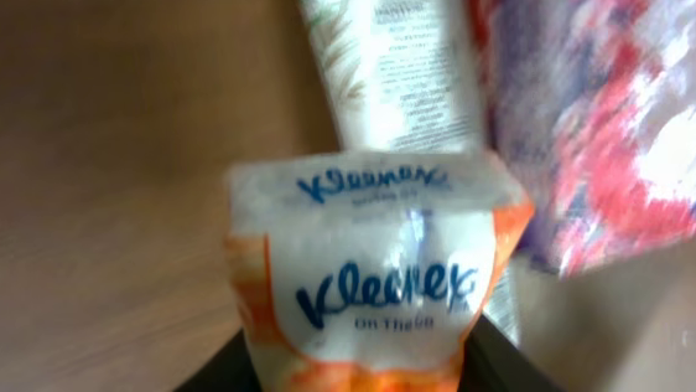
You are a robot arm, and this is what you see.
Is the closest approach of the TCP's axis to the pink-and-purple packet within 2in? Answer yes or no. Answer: No
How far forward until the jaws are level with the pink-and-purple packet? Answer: 3in
